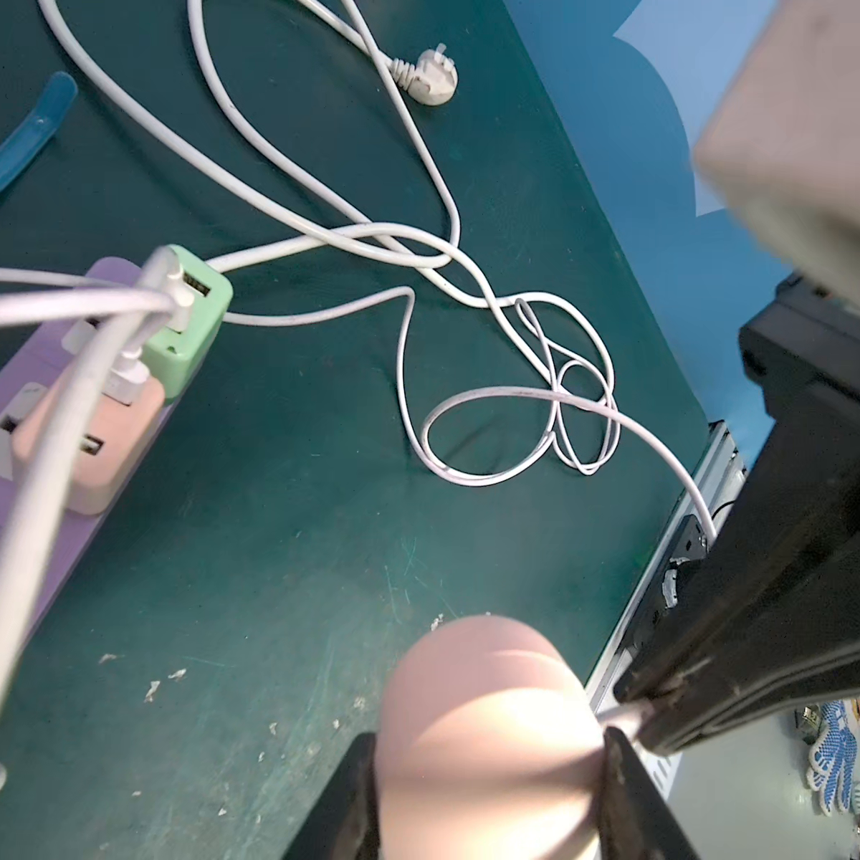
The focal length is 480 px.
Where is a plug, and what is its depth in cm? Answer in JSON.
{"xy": [430, 79], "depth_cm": 38.1}
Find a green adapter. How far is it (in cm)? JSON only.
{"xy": [172, 353], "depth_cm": 16.5}
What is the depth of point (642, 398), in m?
0.536
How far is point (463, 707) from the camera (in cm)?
7.5
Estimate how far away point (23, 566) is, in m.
0.067
